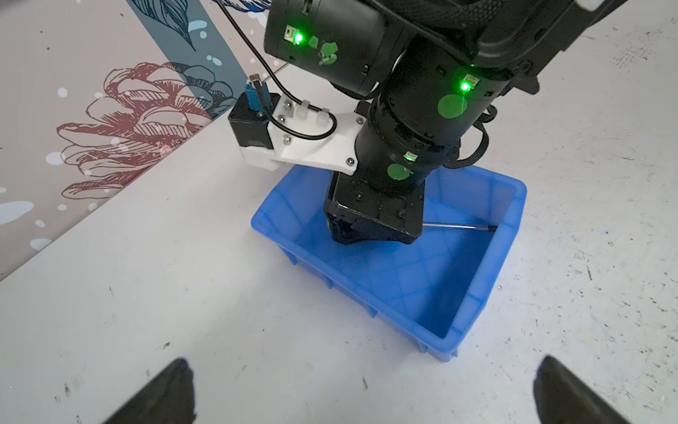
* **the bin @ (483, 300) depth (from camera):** 21.6 centimeters
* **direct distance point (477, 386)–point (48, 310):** 45.4 centimeters
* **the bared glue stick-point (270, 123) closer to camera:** can't see any bared glue stick
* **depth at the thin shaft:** 30.8 centimeters
